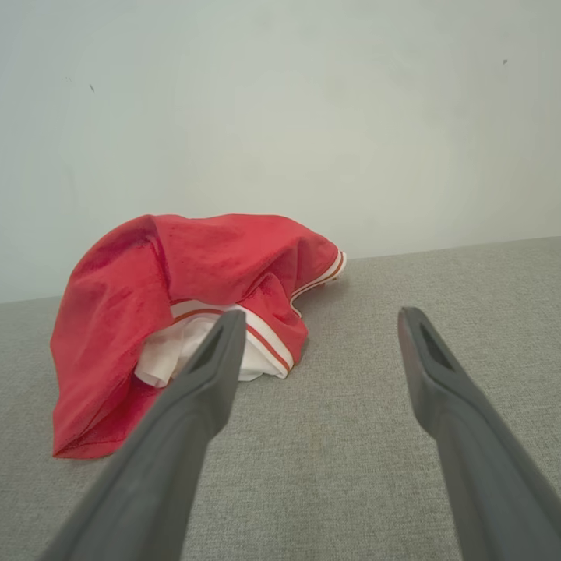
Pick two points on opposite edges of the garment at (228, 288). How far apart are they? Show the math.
Physical size: about 23.9 cm
Endpoints: (56, 366), (331, 242)
Size in pixels = sqrt((331 - 56)^2 + (366 - 242)^2) = 302 px
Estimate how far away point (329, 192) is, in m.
0.60
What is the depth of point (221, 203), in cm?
60.2
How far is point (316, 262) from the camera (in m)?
0.33
